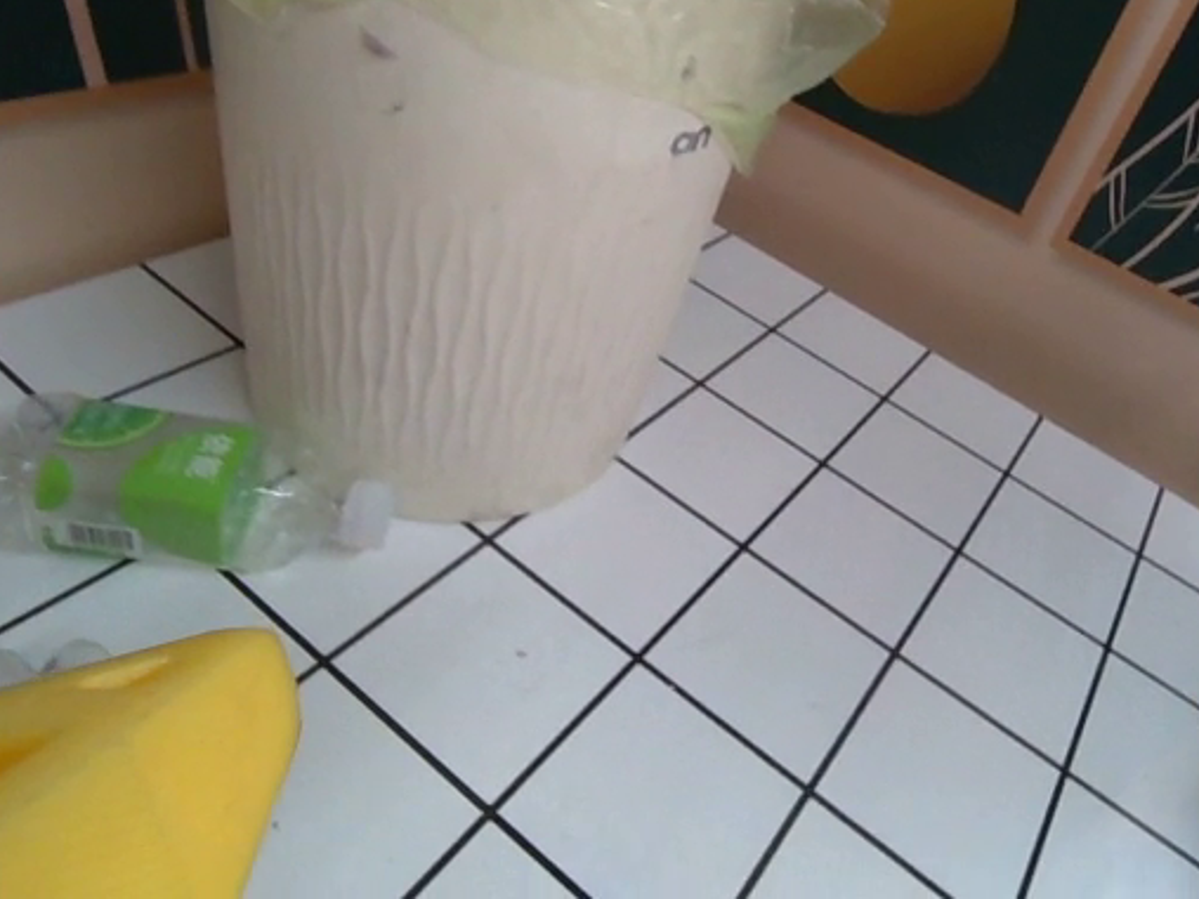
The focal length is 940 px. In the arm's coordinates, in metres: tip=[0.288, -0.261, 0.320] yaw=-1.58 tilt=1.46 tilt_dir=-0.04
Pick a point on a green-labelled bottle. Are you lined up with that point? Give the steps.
Green-labelled bottle: at (154, 487)
Going straight down, the gripper lands: below the image
Error right in the image ≈ -0.190 m
Error up in the image ≈ 0.231 m
Image right, in the arm's axes = (cos(yaw), sin(yaw)) = (cos(-1.58), sin(-1.58)) = (-0.009, -1.000)
Image up, in the arm's axes = (-sin(yaw), cos(yaw)) = (1.000, -0.009)
Move = error right × image right + error up × image up = -0.190 × (-0.009, -1.000) + 0.231 × (1.000, -0.009) = (0.233, 0.188) m
Target = tip + move = (0.288, -0.261) + (0.233, 0.188) = (0.521, -0.073) m
Length of the move = √(0.233² + 0.188²) = 0.299 m
Lined up (within 0.02 m)? 0.299 ≥ 0.02, so no
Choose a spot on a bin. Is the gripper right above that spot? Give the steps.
Bin: at (437, 239)
Going straight down, the gripper lands: below the image
Error right in the image ≈ -0.093 m
Error up in the image ≈ 0.268 m
Image right, in the arm's axes = (cos(yaw), sin(yaw)) = (cos(-1.58), sin(-1.58)) = (-0.009, -1.000)
Image up, in the arm's axes = (-sin(yaw), cos(yaw)) = (1.000, -0.009)
Move = error right × image right + error up × image up = -0.093 × (-0.009, -1.000) + 0.268 × (1.000, -0.009) = (0.269, 0.091) m
Target = tip + move = (0.288, -0.261) + (0.269, 0.091) = (0.557, -0.170) m
Length of the move = √(0.269² + 0.091²) = 0.284 m
Lined up (within 0.02 m)? 0.284 ≥ 0.02, so no
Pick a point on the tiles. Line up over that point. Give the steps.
Tiles: at (744, 782)
Going straight down, the gripper lands: below the image
Error right in the image ≈ 0.084 m
Error up in the image ≈ 0.180 m
Image right, in the arm's axes = (cos(yaw), sin(yaw)) = (cos(-1.58), sin(-1.58)) = (-0.009, -1.000)
Image up, in the arm's axes = (-sin(yaw), cos(yaw)) = (1.000, -0.009)
Move = error right × image right + error up × image up = 0.084 × (-0.009, -1.000) + 0.180 × (1.000, -0.009) = (0.179, -0.086) m
Target = tip + move = (0.288, -0.261) + (0.179, -0.086) = (0.467, -0.347) m
Length of the move = √(0.179² + (-0.086)²) = 0.199 m
Lined up before moving (within 0.02 m)? 0.199 ≥ 0.02, so no
